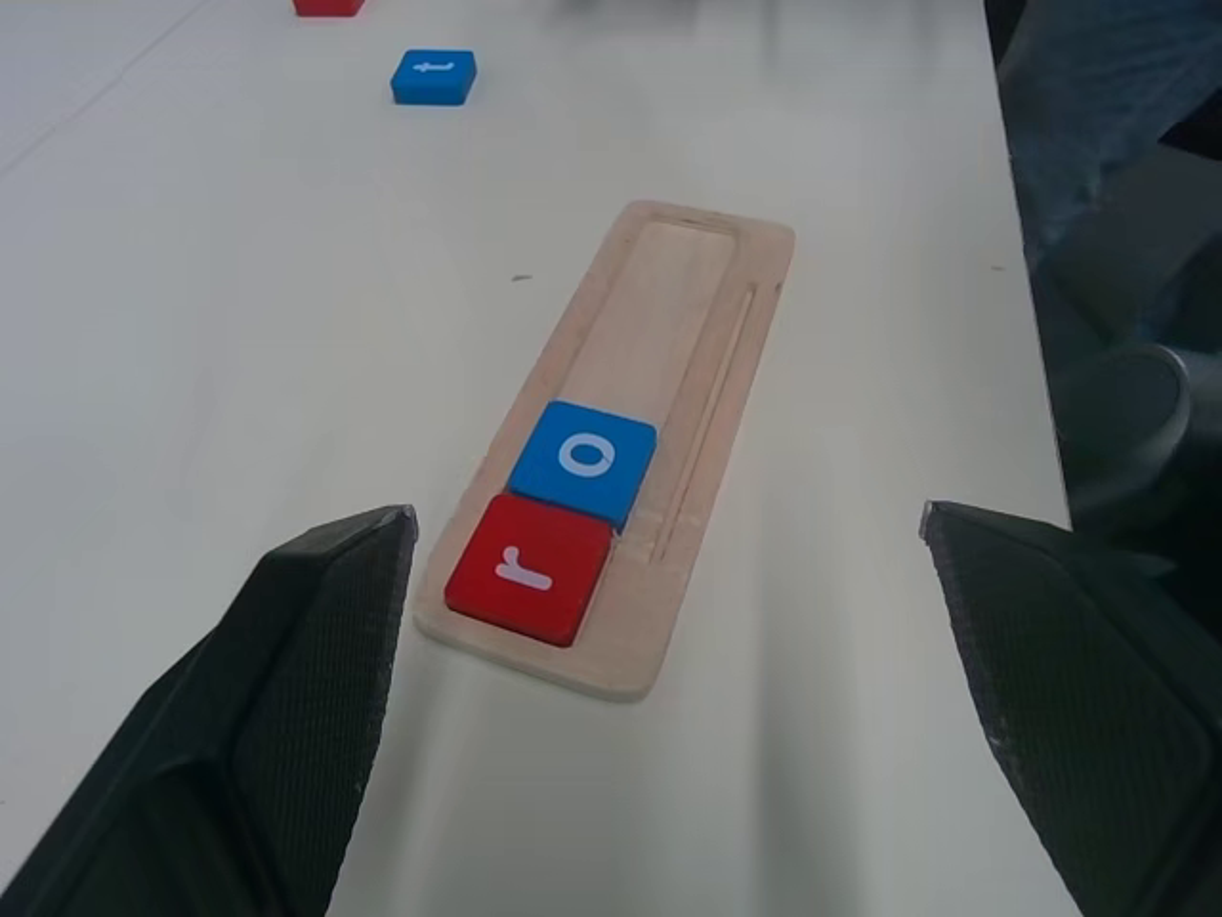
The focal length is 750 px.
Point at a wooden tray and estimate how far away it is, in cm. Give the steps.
Pixel: (659, 335)
Edges: (517, 403), (721, 471)
Size in the image = sqrt((721 - 517)**2 + (471 - 403)**2) = 215 px
Physical size ~ 5.3 cm
Depth = focal length * physical size / size in the image = 750 * 5.3 / 215 = 18.5 cm
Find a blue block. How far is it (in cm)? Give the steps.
Pixel: (583, 463)
Edges: (529, 440), (641, 479)
Size in the image = sqrt((641 - 529)**2 + (479 - 440)**2) = 119 px
Physical size ~ 2.8 cm
Depth = focal length * physical size / size in the image = 750 * 2.8 / 119 = 17.6 cm
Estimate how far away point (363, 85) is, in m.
0.303
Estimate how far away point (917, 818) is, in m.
0.132
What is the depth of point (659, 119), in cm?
27.9
